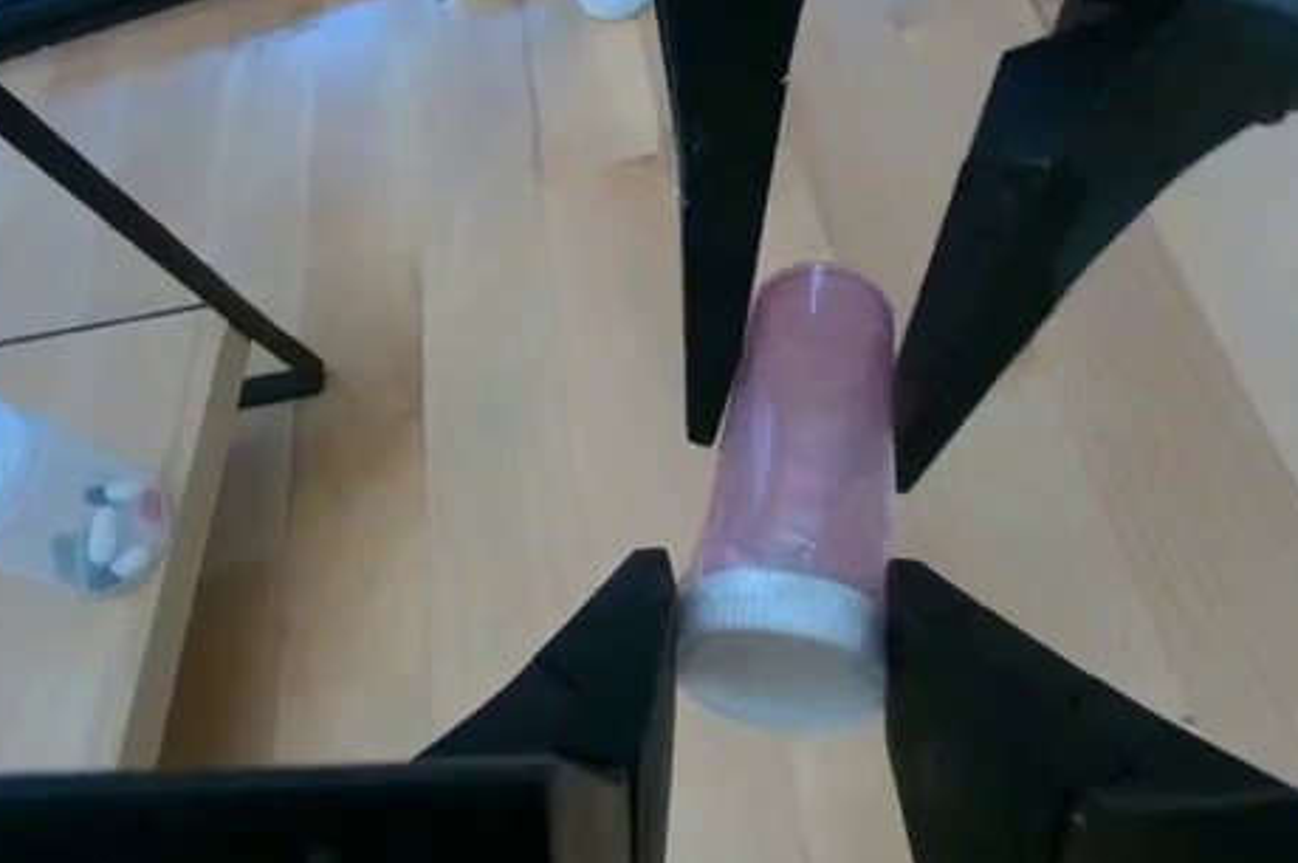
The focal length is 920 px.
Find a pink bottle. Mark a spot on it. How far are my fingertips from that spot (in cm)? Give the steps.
Where the fingertips would meet: at (795, 605), depth: about 11.0 cm
Pink bottle: at (780, 644), depth: about 9.4 cm
Forward = object depth - fingertip depth = 9.4 - 11.0 = -1.6 cm
Right of the fingertips: about -0.3 cm
Down from the fingertips: about 0.1 cm
Total distance = sqrt(forward^2 + right^2 + down^2) = sqrt((-1.6)^2 + (-0.3)^2 + 0.1^2) = 1.6 cm
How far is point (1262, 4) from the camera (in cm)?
9.8
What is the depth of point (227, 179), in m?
0.37
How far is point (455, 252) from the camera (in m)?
0.33
